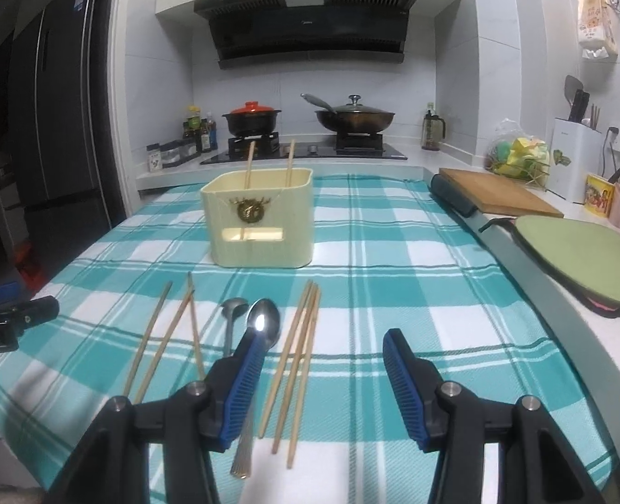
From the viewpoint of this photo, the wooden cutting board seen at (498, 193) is fifty centimetres away.
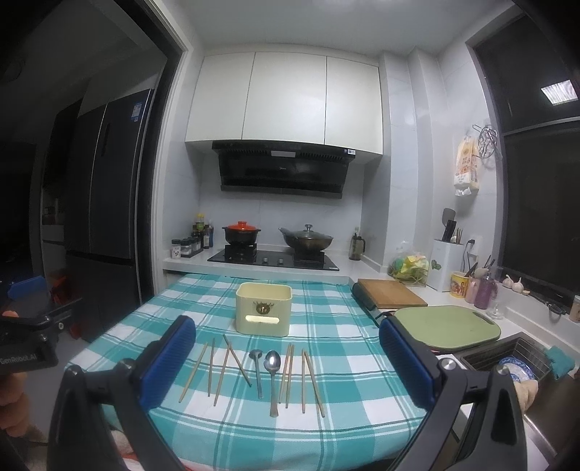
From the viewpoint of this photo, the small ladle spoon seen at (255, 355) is fifty-one centimetres away.
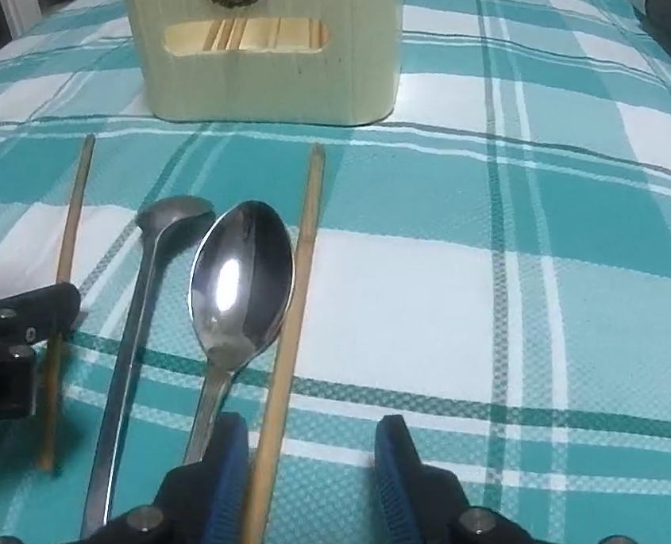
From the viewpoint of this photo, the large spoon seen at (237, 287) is seventeen centimetres away.
